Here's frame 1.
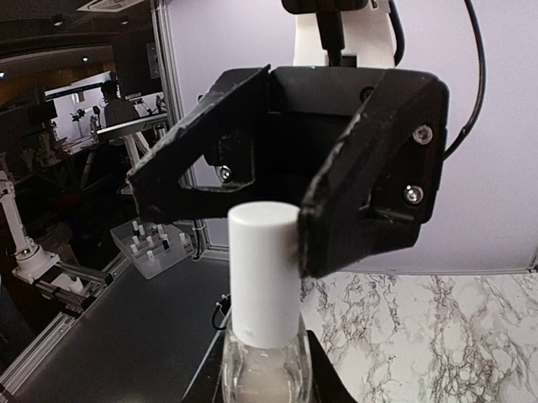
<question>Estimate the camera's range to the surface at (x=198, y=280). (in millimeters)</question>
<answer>728 mm</answer>
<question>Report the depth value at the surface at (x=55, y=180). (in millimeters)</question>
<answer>2657 mm</answer>
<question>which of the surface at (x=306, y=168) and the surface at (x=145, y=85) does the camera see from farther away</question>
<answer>the surface at (x=145, y=85)</answer>
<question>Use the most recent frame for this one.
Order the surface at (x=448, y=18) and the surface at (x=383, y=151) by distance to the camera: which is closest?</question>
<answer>the surface at (x=383, y=151)</answer>
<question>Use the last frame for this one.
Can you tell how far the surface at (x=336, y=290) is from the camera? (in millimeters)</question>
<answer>640 mm</answer>
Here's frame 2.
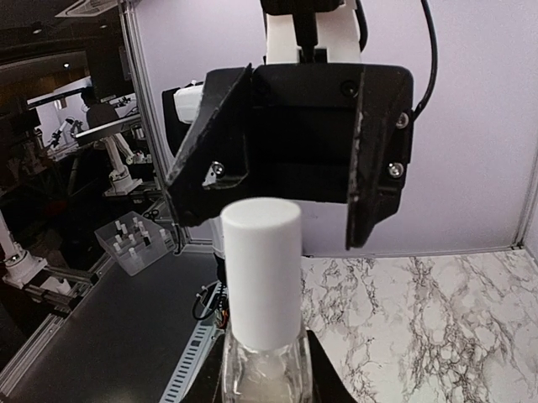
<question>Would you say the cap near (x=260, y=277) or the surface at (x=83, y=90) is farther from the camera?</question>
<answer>the surface at (x=83, y=90)</answer>
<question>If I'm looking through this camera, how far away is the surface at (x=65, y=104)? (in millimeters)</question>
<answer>3079 mm</answer>
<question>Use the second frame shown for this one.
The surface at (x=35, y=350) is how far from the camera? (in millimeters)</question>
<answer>499 mm</answer>
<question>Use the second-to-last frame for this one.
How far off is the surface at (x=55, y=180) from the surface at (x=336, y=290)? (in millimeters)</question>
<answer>3199 mm</answer>
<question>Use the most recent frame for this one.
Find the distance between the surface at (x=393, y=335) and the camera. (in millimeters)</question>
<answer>470 mm</answer>
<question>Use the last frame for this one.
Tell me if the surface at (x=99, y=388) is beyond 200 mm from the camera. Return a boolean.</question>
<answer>true</answer>
